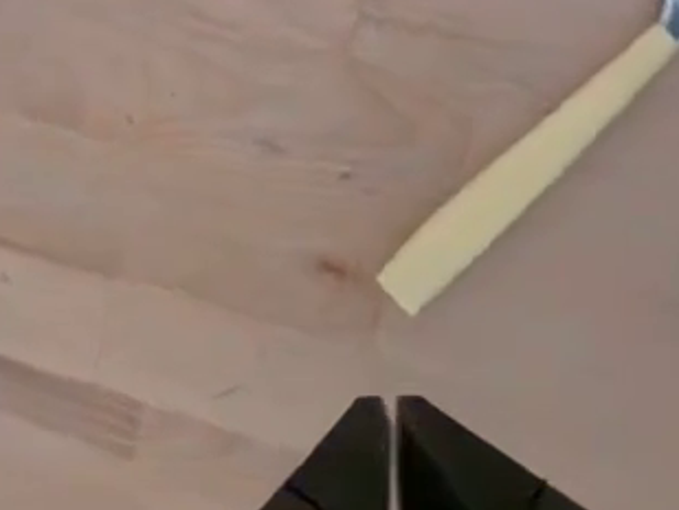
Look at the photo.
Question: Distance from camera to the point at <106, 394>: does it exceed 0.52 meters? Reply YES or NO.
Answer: NO

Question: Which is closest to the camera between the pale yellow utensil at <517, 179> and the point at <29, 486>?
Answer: The pale yellow utensil at <517, 179>

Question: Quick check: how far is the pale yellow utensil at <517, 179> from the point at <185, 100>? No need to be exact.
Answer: Roughly 0.11 meters

